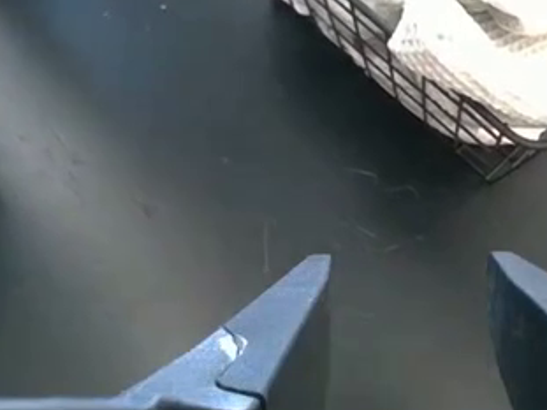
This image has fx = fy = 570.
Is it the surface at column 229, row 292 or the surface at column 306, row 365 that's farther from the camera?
The surface at column 229, row 292
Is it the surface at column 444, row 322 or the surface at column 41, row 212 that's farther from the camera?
The surface at column 41, row 212
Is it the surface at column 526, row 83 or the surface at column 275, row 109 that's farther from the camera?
The surface at column 275, row 109
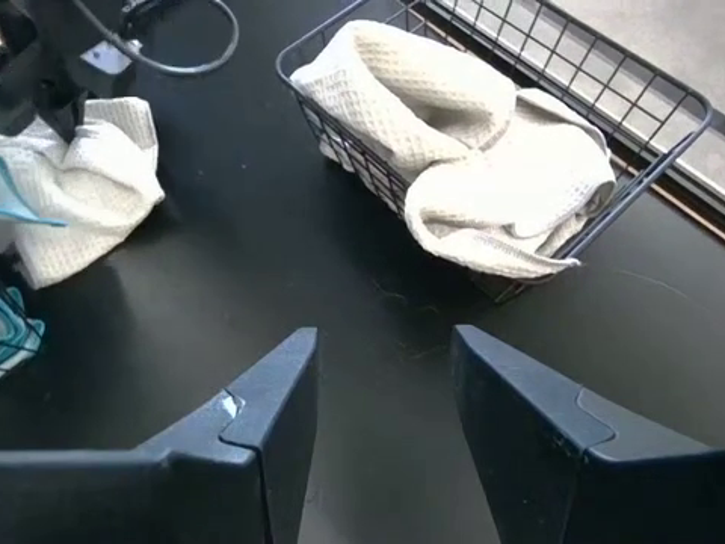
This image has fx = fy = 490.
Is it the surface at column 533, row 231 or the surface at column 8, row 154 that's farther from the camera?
The surface at column 8, row 154
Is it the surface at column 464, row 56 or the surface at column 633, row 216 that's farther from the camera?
The surface at column 633, row 216
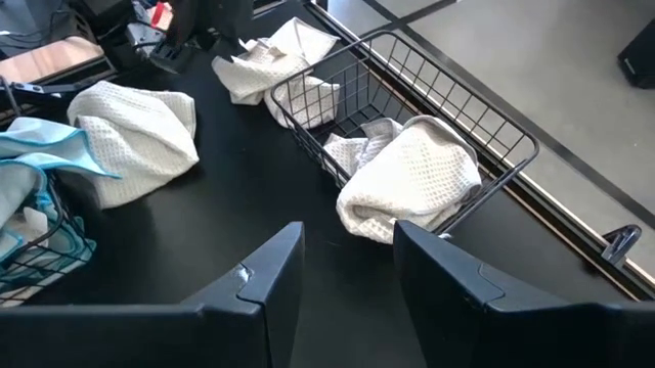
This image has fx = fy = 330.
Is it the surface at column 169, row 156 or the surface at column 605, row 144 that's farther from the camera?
The surface at column 605, row 144
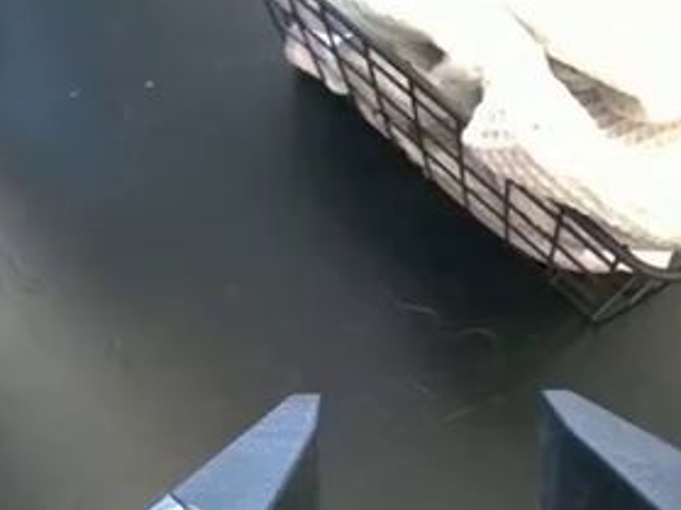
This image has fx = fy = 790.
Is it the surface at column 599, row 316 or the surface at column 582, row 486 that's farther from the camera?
The surface at column 599, row 316
